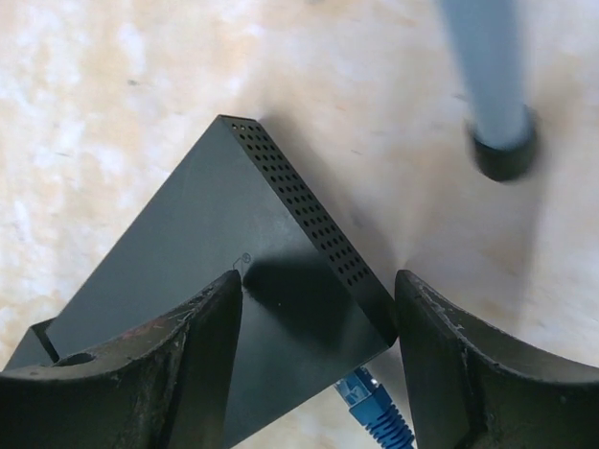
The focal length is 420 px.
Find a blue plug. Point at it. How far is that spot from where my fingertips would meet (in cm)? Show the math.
Where the fingertips would meet: at (318, 279), depth ≈ 14.9 cm
Blue plug: at (373, 410), depth ≈ 14.6 cm
Forward = object depth − fingertip depth = 14.6 − 14.9 = -0.3 cm
Right of the fingertips ≈ 1.9 cm
Down from the fingertips ≈ 4.6 cm
Distance = √(forward² + right² + down²) = √((-0.3)² + 1.9² + 4.6²) = 5.0 cm
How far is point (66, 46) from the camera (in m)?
0.213
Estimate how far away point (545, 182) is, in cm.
12.9
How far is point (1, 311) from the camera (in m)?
0.275
